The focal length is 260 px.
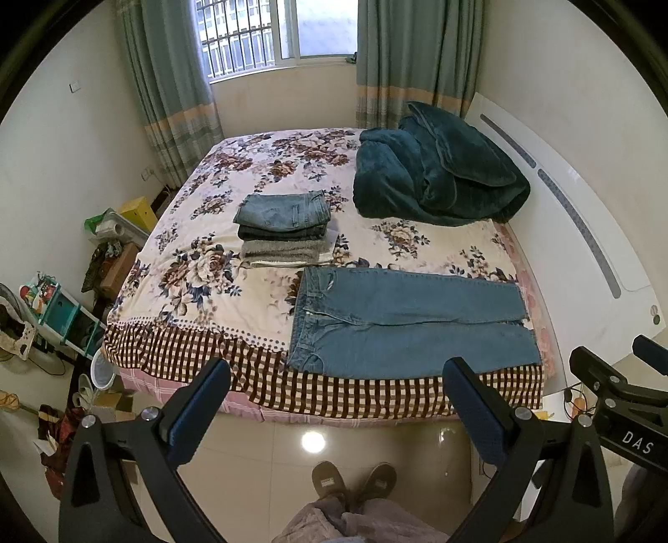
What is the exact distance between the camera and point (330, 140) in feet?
4.718

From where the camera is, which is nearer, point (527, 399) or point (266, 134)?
point (527, 399)

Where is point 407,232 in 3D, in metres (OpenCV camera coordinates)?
(0.286, -0.194, 0.990)

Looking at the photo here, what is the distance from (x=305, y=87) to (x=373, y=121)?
0.584 metres

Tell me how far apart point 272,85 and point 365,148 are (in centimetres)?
108.8

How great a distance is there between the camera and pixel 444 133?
912 millimetres

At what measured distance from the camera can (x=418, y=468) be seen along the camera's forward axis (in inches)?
32.17

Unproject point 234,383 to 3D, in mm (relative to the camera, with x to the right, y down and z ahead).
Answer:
(-297, 298, 636)

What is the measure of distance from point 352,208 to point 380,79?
1131 millimetres

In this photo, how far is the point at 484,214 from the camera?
38.53 inches

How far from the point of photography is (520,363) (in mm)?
626

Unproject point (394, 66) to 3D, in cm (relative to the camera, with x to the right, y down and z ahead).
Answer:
(39.2, -147.0, 123.8)

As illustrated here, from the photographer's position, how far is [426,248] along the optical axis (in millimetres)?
939

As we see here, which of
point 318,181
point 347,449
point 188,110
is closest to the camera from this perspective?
point 347,449

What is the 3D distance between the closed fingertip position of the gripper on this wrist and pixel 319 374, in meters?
0.579

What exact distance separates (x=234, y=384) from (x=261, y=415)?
12.1cm

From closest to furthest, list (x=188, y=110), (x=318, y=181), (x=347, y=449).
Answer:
(x=347, y=449)
(x=318, y=181)
(x=188, y=110)

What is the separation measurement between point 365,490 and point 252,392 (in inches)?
25.05

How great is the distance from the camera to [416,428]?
3.061 feet

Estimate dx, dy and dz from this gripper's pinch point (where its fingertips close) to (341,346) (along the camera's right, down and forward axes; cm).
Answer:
(1.2, 16.0, 57.9)

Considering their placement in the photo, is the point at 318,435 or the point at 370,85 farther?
the point at 370,85

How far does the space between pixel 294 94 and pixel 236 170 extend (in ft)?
2.733

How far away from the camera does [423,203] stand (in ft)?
3.141

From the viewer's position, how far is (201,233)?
1.002 meters

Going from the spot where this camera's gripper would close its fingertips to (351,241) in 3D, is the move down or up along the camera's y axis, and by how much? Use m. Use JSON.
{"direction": "up", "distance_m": 0.181}

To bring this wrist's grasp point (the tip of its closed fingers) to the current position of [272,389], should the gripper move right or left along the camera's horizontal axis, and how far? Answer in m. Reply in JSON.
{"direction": "left", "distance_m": 0.182}

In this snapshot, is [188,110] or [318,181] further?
[188,110]
